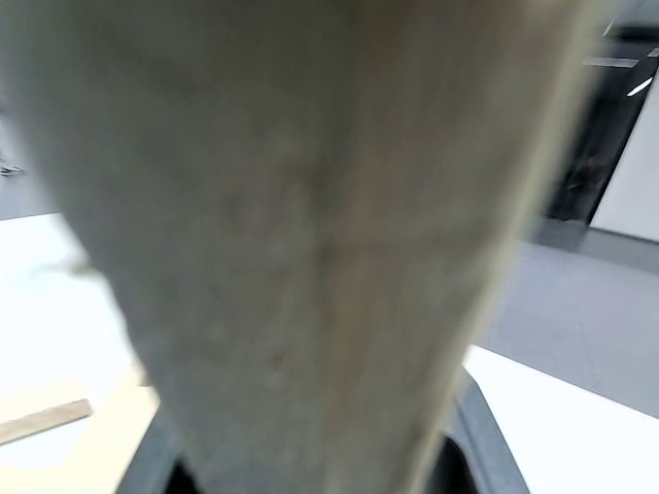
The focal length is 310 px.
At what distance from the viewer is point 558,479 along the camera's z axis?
0.820ft

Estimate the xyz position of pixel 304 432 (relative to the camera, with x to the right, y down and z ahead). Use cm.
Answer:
(-0.4, 2.9, 5.5)

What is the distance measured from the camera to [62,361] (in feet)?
0.969

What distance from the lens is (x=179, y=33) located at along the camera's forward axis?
0.036 metres

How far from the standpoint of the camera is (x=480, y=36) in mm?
38

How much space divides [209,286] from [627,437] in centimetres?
43.2

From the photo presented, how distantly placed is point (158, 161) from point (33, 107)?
1.7cm

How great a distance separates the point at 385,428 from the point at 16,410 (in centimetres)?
31.2

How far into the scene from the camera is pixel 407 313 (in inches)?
1.89

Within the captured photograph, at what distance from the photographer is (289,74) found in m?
0.038

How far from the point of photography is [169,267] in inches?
1.73

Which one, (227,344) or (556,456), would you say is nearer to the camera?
(227,344)

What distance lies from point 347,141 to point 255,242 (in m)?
0.018

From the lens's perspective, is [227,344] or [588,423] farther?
[588,423]

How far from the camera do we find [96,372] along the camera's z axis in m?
0.290

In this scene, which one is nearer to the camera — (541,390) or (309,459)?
(309,459)

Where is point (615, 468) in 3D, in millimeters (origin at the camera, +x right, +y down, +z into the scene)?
(249, 176, 264)

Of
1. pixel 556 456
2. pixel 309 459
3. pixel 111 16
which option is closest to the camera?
pixel 111 16

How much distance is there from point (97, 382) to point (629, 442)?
0.500 meters

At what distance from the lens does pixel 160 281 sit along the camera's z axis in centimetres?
4.5

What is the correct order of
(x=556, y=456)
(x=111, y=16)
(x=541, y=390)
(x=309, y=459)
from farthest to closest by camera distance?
(x=541, y=390) → (x=556, y=456) → (x=309, y=459) → (x=111, y=16)

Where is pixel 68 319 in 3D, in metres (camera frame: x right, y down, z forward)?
(-0.294, 0.060, 0.353)

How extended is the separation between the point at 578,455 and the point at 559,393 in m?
0.083
